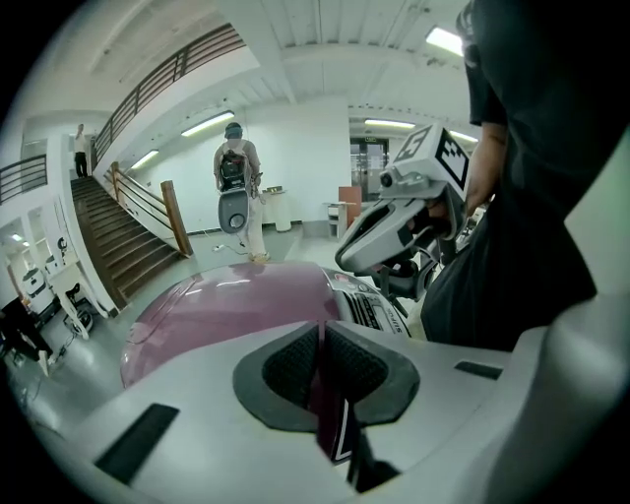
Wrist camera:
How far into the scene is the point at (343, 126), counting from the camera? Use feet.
7.5
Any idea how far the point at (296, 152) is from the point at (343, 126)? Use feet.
3.3
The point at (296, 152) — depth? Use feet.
8.2
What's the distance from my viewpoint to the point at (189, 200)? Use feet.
9.4
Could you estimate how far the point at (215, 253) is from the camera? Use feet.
6.9
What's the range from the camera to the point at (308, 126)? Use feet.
7.5
